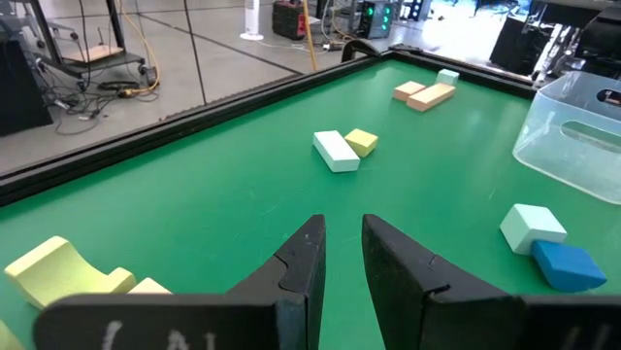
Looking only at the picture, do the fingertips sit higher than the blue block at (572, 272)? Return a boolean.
True.

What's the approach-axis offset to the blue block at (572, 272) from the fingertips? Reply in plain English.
About 8.4 cm, forward only.

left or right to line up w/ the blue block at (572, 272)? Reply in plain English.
Going by the photo, right.

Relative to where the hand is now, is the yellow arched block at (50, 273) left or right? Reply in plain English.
Left, no doubt.

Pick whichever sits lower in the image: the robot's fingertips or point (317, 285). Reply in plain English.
In the image, point (317, 285) appears lower than the robot's fingertips.

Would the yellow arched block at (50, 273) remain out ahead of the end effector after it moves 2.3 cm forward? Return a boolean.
True

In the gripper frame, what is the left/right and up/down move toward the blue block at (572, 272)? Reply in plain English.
It's 16.9 cm right and 8.0 cm down in the gripper's frame.

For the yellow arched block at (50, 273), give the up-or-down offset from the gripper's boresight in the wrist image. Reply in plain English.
Looks like 5.8 cm down.

